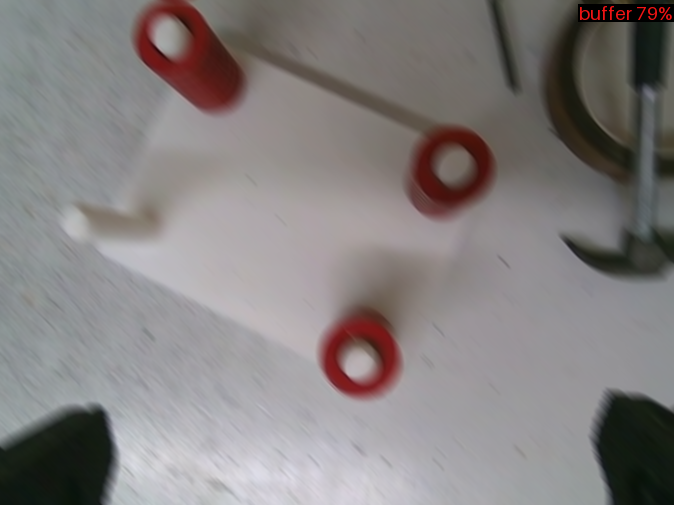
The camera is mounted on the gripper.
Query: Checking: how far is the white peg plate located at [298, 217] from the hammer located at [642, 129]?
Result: 15.7 cm
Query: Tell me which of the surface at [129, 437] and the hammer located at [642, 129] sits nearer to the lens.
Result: The hammer located at [642, 129]
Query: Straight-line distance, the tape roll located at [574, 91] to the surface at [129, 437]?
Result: 27.8 cm
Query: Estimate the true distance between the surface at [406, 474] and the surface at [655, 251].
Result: 16.0 cm
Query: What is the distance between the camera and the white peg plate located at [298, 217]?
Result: 25.0 cm
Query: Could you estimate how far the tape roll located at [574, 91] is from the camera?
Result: 23.8 cm
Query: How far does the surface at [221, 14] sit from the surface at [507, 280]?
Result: 19.9 cm
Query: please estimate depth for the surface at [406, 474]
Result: 25.9 cm
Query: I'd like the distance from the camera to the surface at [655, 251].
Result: 23.8 cm
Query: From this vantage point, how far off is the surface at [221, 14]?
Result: 26.8 cm
